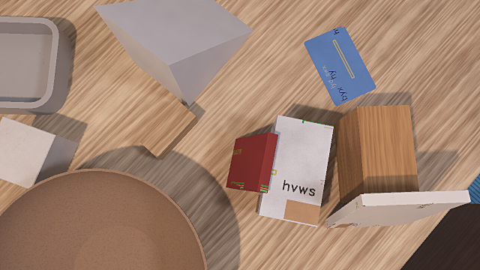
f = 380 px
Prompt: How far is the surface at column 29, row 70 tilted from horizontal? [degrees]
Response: 0°

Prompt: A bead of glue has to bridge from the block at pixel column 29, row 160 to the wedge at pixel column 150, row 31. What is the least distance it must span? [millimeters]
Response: 110 millimeters

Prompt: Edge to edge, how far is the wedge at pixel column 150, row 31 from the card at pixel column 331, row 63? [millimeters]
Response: 62 millimeters

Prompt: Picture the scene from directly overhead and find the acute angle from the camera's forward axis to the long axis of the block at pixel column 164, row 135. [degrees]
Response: 38°

